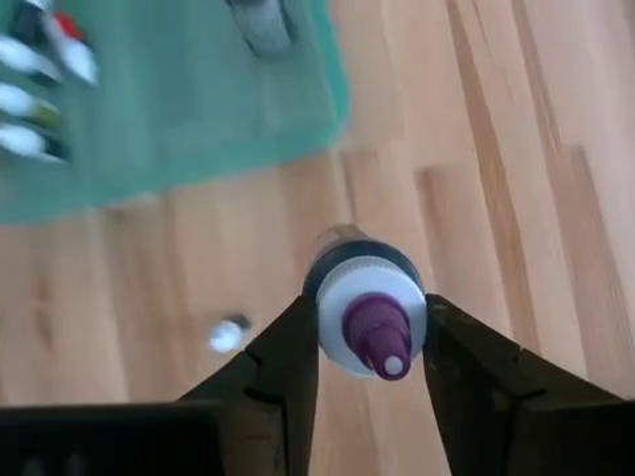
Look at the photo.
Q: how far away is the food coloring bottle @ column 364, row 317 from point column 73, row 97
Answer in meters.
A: Approx. 0.303 m.
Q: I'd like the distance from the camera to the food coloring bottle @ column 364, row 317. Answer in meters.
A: Approx. 0.094 m.
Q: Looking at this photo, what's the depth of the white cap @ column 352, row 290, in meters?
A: Approx. 0.100 m.
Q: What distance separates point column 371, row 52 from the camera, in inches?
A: Approx. 11.4 in.
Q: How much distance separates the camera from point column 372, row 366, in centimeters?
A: Approx. 8.9 cm.
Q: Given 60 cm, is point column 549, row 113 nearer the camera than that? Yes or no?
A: Yes.
